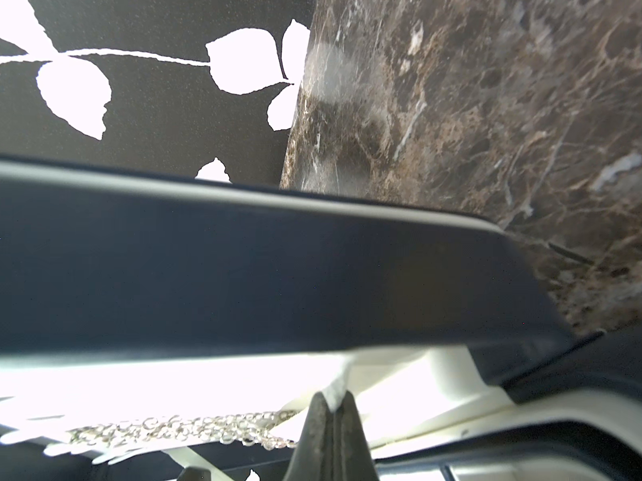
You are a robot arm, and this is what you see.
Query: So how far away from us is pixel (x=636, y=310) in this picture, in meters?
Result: 0.091 meters
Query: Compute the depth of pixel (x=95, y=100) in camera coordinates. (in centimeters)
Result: 31.6 centimeters
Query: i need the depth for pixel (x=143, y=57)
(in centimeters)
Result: 29.8 centimeters
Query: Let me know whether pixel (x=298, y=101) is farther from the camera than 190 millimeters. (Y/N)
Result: Y
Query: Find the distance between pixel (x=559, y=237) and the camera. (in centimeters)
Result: 11.0 centimeters
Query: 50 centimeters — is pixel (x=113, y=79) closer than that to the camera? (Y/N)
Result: Y
